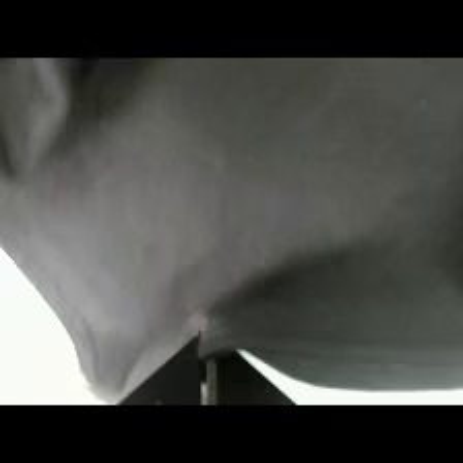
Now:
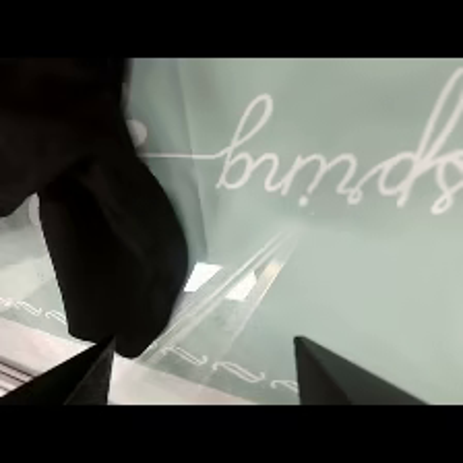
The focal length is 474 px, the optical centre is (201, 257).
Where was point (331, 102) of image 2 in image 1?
out of view
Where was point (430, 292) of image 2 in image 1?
out of view
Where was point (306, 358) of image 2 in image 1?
on the gripper
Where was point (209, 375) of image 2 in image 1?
out of view
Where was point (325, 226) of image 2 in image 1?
out of view
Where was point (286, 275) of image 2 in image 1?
out of view
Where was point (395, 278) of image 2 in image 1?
out of view
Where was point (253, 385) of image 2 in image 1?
out of view
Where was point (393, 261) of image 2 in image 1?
out of view
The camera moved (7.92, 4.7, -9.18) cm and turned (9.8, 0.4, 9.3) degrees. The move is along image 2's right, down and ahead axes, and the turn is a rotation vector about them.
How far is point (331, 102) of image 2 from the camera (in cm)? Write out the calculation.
Match in image 1: out of view, so can't triangulate
Depth by eye: about 16.5 cm
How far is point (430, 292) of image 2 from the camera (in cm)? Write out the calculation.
Match in image 1: out of view, so can't triangulate
Depth by eye: about 17.7 cm
